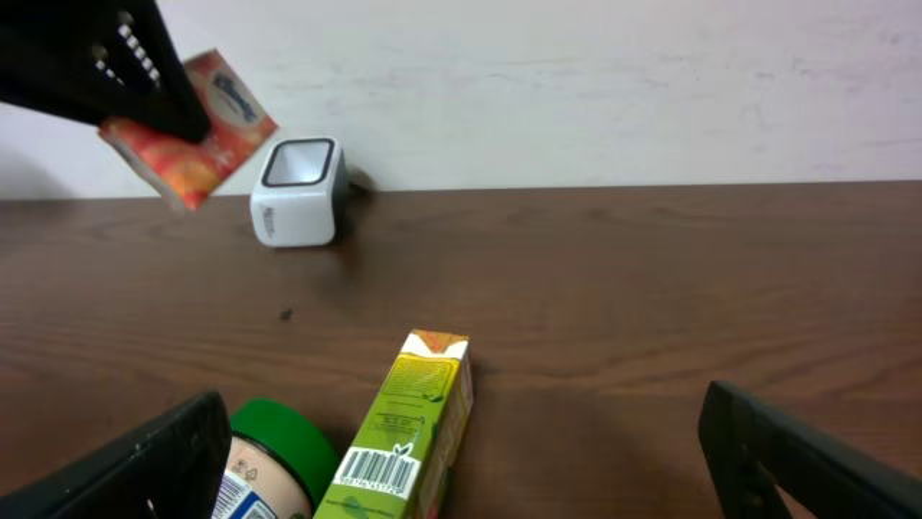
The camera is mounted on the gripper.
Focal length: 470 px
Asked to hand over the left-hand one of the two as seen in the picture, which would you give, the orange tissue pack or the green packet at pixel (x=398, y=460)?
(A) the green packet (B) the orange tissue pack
B
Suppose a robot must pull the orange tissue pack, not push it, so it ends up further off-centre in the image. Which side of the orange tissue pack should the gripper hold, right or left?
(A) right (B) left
B
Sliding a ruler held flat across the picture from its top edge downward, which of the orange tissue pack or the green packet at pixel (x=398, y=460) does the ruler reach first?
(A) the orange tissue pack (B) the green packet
A
